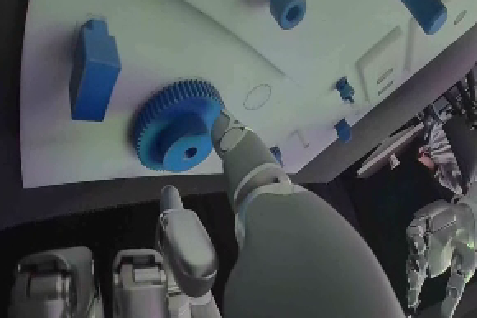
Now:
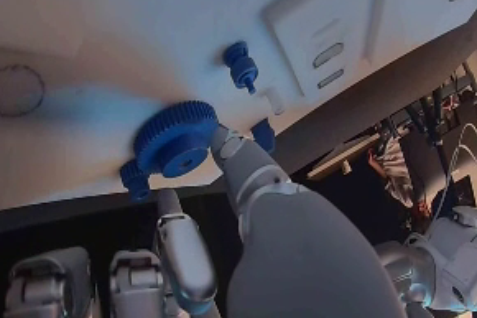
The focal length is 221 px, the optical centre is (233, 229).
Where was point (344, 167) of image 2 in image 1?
[392, 161]
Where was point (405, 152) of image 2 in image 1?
[450, 138]
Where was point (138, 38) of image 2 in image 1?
[310, 78]
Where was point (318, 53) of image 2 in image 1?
[379, 76]
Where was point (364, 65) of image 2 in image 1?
[405, 73]
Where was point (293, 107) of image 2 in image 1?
[363, 107]
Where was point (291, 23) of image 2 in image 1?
[370, 67]
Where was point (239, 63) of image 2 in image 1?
[345, 88]
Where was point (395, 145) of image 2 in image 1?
[440, 133]
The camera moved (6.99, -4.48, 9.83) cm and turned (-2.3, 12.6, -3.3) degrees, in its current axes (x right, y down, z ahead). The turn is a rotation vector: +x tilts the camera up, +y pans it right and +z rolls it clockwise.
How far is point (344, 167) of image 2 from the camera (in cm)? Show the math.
Match in image 1: (392, 161)
Lens distortion: too large to triangulate
Depth by eye ≈ 174.8 cm
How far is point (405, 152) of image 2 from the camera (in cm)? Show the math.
Match in image 1: (450, 138)
Lens distortion: too large to triangulate
Depth by eye ≈ 109.3 cm
